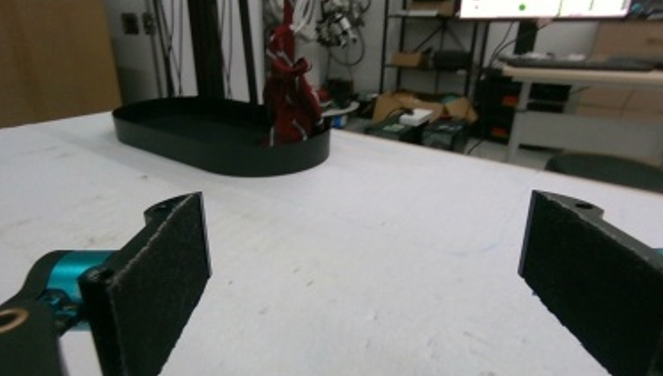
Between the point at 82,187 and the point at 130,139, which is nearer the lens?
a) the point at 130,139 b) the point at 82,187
b
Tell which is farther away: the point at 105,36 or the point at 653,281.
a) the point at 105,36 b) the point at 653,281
a
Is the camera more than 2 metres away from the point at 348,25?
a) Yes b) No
a
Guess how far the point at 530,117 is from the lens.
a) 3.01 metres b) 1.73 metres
b
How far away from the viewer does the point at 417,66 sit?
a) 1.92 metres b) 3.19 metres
b
